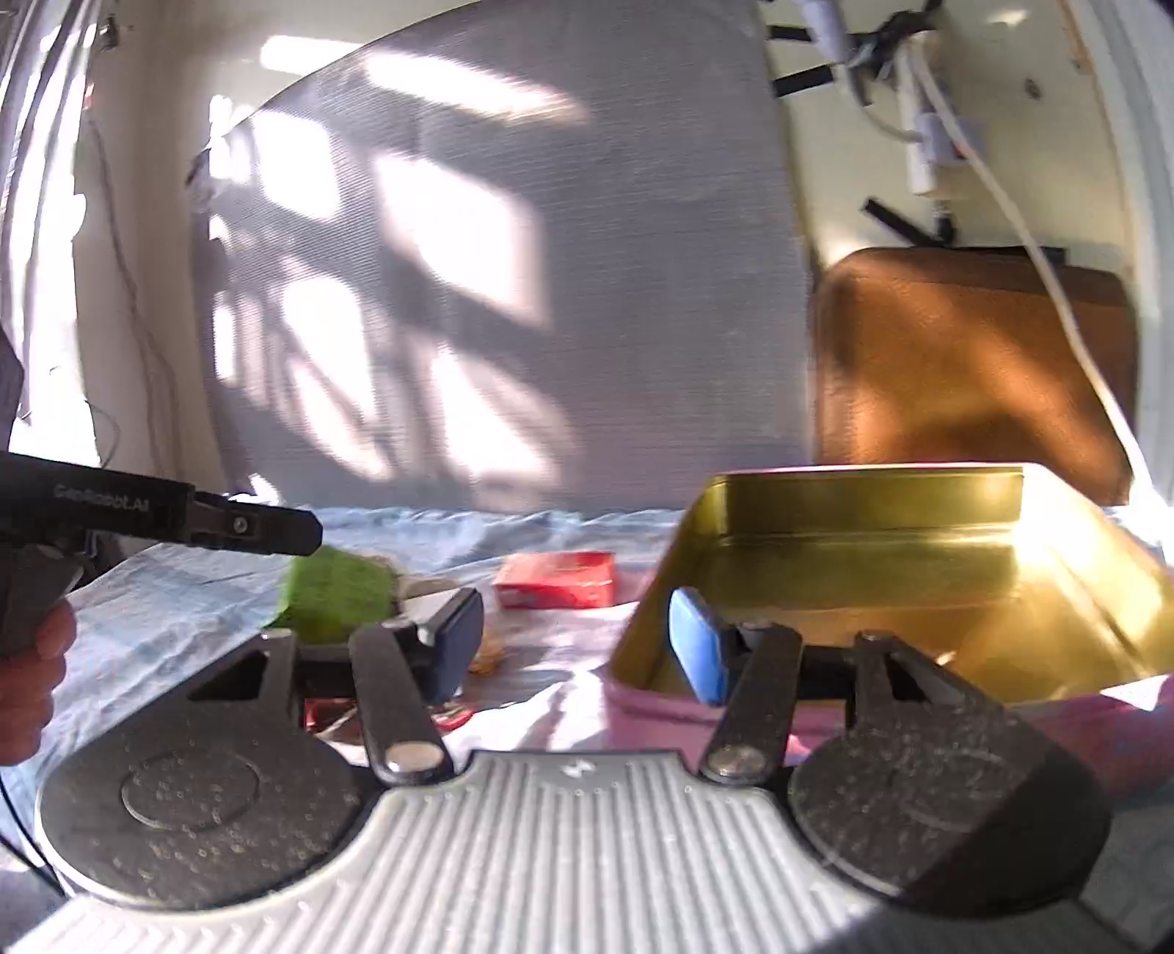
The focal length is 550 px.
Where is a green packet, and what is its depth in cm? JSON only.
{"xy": [334, 595], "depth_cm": 33.1}
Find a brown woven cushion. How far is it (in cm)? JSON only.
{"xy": [969, 368], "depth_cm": 36.9}
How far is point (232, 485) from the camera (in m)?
0.702
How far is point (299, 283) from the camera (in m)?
0.568
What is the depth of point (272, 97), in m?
0.498
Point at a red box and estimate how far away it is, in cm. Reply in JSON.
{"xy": [558, 580], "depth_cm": 39.8}
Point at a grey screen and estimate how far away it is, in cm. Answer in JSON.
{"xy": [514, 294], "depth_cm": 49.9}
